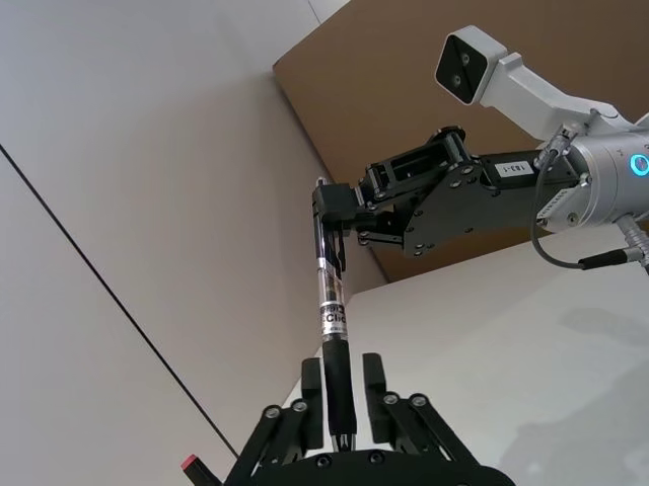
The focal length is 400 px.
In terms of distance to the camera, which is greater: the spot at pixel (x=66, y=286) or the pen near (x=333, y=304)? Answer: The spot at pixel (x=66, y=286).
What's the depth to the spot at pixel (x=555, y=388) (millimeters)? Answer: Roughly 398 mm.
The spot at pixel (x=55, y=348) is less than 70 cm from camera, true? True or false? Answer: True.
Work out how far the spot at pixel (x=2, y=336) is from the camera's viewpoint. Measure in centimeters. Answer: Roughly 38.4 cm.
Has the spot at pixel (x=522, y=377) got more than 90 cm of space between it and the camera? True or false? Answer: False.
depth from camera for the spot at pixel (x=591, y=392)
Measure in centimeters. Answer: Roughly 37.4 cm.
